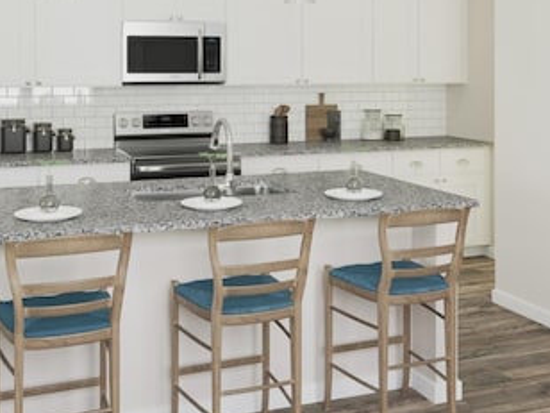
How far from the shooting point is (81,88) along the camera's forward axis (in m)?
6.15

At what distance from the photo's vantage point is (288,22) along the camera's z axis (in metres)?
6.37

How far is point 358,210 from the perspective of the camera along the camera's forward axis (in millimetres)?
3484

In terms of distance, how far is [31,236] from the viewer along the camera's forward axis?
9.66ft

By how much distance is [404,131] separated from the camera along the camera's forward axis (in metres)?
7.20

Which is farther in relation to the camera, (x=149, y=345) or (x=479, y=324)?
(x=479, y=324)

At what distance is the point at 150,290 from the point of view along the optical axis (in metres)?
3.55

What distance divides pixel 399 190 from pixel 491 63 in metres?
3.09

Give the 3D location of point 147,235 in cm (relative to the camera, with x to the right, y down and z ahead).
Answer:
(-53, 12, 355)

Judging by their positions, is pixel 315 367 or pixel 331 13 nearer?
pixel 315 367

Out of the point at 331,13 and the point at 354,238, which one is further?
the point at 331,13

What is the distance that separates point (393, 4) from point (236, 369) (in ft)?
12.8

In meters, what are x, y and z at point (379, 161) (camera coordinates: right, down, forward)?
(0.78, -0.33, 6.40)

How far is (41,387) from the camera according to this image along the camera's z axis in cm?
337

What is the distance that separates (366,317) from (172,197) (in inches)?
41.6

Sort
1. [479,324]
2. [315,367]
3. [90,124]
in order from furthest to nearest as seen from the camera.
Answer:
[90,124]
[479,324]
[315,367]

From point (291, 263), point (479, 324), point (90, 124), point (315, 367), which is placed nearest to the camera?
point (291, 263)

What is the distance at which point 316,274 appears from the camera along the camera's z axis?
3852mm

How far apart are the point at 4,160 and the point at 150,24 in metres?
1.39

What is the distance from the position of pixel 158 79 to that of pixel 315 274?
106 inches

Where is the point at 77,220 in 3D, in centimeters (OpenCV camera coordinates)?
(-74, 5, 319)

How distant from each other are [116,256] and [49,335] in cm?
64

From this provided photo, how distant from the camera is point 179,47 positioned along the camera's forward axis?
6.04 meters
